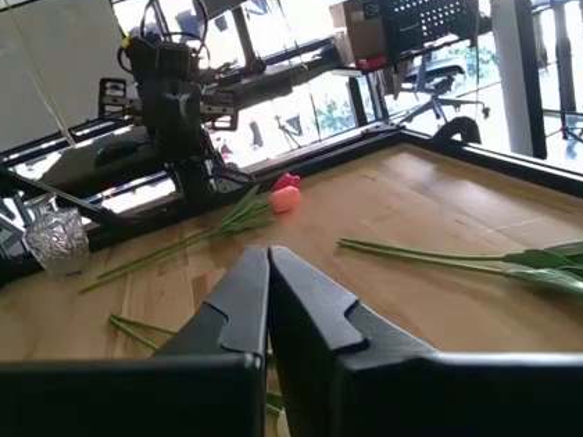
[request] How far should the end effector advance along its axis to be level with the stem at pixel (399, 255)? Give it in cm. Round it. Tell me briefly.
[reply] 31 cm more.
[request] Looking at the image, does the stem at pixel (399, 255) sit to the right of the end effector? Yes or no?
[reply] yes
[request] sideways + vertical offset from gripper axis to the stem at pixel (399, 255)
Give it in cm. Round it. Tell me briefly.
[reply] You'd move 16 cm to the right and 17 cm down.
